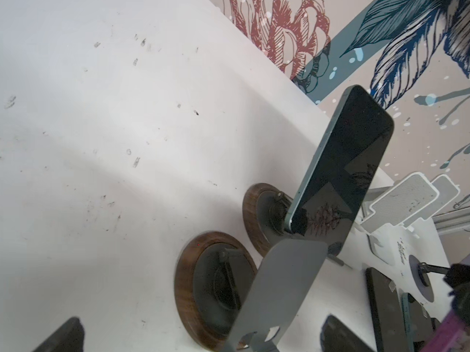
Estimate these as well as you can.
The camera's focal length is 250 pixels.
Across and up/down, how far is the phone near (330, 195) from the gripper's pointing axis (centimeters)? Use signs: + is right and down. (12.5, 2.4)
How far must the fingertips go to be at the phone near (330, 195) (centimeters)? 19.0
